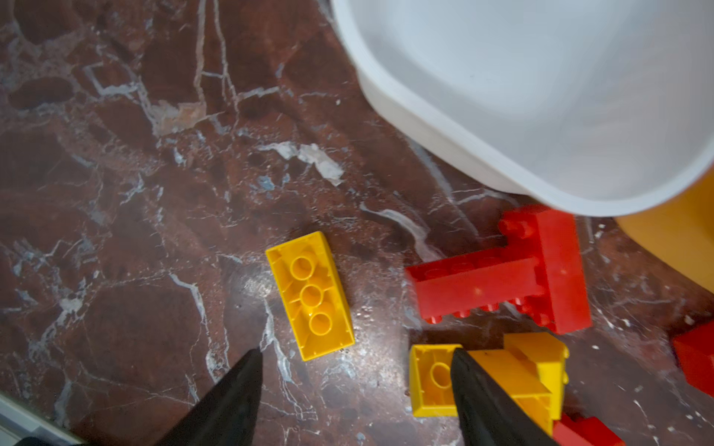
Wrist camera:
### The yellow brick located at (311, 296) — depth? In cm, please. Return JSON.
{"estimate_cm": 14.2}

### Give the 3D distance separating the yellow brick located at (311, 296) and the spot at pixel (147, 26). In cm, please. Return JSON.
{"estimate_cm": 18.0}

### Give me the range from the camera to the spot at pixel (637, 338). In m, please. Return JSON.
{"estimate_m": 0.169}

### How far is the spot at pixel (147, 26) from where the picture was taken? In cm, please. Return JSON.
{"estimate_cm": 15.1}

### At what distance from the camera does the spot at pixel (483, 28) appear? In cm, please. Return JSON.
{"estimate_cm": 15.0}

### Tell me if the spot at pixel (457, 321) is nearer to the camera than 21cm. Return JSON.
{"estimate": true}

